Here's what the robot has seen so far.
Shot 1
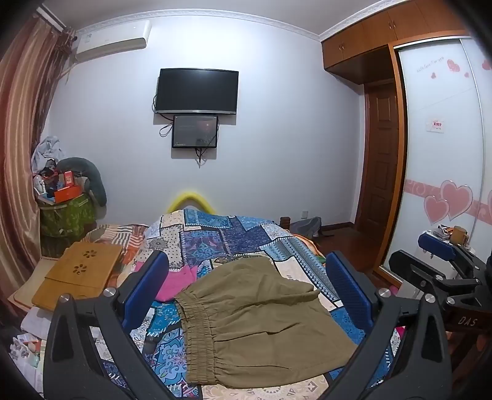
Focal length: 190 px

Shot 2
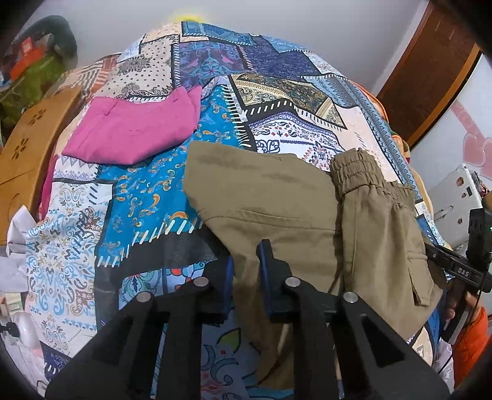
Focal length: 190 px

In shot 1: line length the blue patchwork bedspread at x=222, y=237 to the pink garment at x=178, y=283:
0.36 metres.
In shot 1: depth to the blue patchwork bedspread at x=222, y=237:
0.89 metres.
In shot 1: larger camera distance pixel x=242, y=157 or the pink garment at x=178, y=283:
Pixel x=242, y=157.
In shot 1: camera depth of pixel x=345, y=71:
1.66 metres.
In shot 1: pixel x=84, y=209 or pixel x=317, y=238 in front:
Pixel x=84, y=209.
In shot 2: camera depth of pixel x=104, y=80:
0.32 metres.
